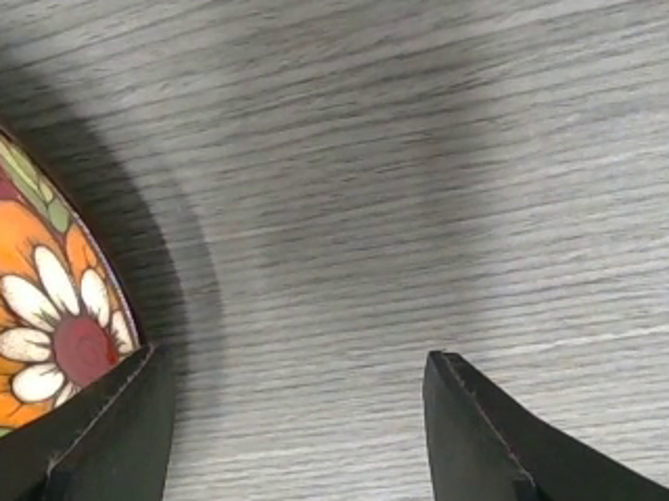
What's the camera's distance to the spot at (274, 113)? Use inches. 6.3in, roughly.
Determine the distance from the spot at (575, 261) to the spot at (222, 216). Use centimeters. Approximately 7.1cm.
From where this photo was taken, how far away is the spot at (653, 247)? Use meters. Roughly 0.159m.
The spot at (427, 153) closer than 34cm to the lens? Yes
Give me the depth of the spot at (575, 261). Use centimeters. Roughly 16.2cm.
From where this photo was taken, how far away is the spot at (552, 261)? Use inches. I'd estimate 6.4in.
